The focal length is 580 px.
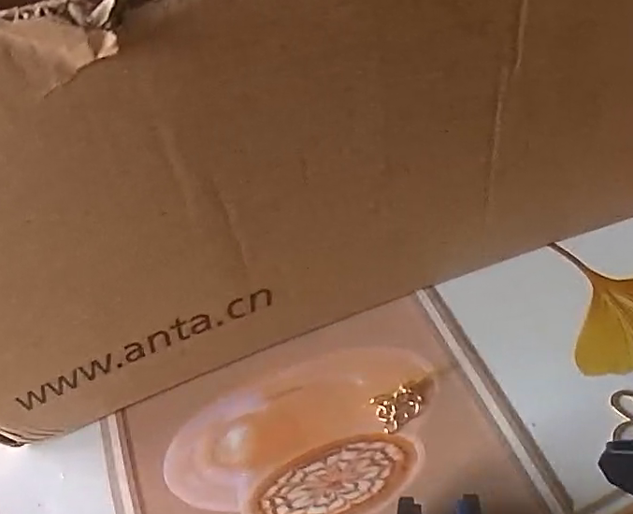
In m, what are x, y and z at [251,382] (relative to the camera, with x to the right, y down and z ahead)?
(-0.018, 0.033, 0.153)

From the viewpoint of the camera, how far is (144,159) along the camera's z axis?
0.108 metres

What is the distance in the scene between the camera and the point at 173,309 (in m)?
0.138

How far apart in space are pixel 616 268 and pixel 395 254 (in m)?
0.071

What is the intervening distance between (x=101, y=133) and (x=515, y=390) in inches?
4.45

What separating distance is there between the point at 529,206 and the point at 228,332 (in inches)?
3.51

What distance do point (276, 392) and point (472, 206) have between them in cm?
7.1

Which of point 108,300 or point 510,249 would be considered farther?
point 510,249

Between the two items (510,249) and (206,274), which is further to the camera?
(510,249)

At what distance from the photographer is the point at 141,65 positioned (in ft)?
0.312

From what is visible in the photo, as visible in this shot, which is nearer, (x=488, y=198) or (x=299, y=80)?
(x=299, y=80)

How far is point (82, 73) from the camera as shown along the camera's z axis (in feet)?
0.301

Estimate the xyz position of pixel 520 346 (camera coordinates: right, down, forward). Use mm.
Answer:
(54, 23, 147)

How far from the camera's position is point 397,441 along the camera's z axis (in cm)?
13.3

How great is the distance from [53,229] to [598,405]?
13.4 centimetres

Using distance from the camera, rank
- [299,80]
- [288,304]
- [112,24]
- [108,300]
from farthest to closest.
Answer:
[288,304]
[108,300]
[299,80]
[112,24]

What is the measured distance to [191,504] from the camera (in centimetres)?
13.1

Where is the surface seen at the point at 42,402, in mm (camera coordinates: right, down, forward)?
(-75, 34, 141)

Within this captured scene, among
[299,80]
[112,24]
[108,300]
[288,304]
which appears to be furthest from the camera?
[288,304]

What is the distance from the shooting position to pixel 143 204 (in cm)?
11.5

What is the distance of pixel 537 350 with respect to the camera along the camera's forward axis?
144 mm

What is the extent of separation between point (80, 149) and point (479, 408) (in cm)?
10.8

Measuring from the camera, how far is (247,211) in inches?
4.97
